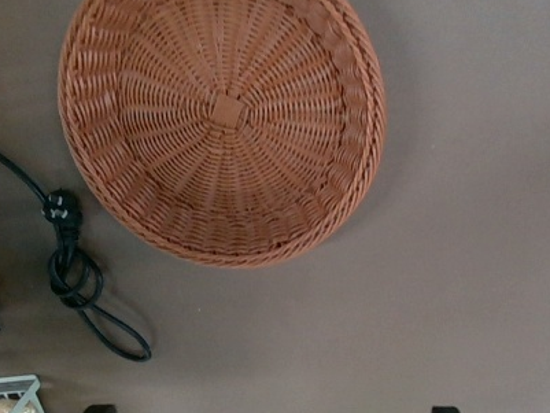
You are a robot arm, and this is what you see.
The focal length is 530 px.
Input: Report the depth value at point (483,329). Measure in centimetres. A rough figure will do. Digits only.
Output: 58
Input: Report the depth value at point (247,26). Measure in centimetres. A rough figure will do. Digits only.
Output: 49
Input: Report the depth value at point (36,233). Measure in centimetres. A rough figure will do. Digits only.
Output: 61
